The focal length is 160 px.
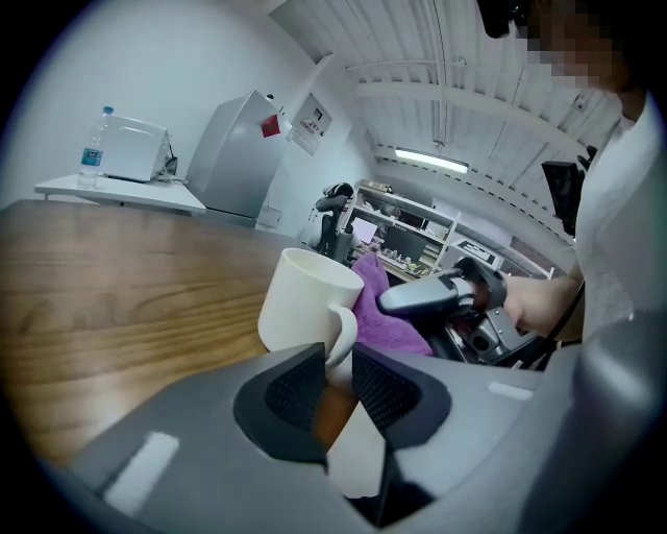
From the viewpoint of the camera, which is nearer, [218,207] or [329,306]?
[329,306]

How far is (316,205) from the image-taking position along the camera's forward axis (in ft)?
4.510

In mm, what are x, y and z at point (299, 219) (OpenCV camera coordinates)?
(-525, -658, 2115)

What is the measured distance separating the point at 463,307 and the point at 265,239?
0.557 metres

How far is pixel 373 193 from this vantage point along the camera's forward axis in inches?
116.87

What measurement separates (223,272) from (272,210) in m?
1.713

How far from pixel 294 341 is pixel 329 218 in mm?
2228

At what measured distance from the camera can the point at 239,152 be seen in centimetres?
81.6

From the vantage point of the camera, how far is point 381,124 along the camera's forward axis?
220.2cm

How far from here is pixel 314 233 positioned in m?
2.511

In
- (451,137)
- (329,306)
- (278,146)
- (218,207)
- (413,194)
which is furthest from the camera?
(413,194)

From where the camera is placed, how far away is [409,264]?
2.196 m

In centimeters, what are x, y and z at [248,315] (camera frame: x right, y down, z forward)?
(-10.3, 5.7, 16.5)

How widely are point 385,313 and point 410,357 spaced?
5.7cm

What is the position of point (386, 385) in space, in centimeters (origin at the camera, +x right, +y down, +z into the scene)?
(2.7, 6.5, 7.2)

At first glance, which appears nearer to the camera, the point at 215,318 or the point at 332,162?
the point at 215,318

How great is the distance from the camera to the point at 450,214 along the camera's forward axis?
9.386 feet

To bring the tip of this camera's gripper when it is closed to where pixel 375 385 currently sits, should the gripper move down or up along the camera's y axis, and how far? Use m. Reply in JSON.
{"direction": "down", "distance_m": 0.019}

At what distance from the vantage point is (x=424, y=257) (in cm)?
245.9

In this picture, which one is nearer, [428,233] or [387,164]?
[428,233]

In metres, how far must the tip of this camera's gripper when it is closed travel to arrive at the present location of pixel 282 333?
0.053

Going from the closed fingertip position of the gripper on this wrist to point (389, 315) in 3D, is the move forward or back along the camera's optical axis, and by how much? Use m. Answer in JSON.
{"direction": "forward", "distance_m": 0.023}

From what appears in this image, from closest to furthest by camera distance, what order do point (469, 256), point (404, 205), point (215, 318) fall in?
point (215, 318), point (469, 256), point (404, 205)

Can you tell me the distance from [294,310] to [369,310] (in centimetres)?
6.5

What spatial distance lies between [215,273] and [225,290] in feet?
0.153

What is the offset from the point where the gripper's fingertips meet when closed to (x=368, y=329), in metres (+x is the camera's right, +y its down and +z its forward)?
(0.019, 0.000, 0.018)

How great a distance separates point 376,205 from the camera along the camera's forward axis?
11.022 ft
